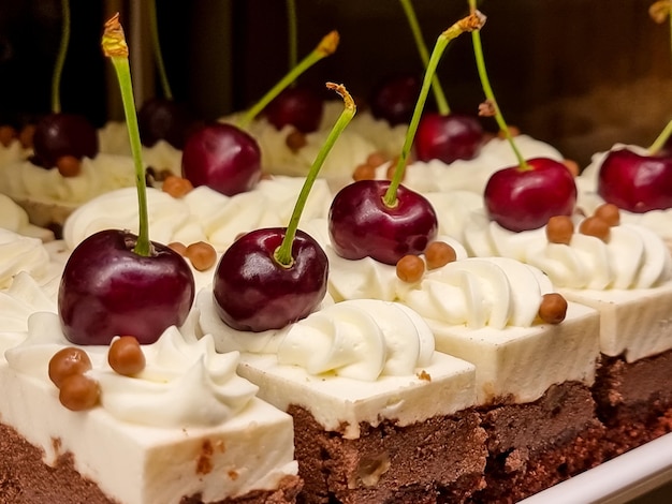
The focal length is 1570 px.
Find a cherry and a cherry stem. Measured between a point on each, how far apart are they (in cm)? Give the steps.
Cherry: pixel (122, 257), depth ≈ 29.9 cm
Cherry stem: pixel (131, 120), depth ≈ 28.8 cm
Gap in the image plane ≈ 2.5 cm
Depth gap = 29.9 - 28.8 = 1.1 cm
Straight-line distance = √(gap in the image plane² + depth gap²) = √(2.5² + 1.1²) = 2.7 cm
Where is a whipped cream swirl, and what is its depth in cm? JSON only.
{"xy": [336, 339], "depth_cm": 31.0}
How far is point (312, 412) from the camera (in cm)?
30.8
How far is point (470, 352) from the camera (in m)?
0.34
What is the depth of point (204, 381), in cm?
28.5
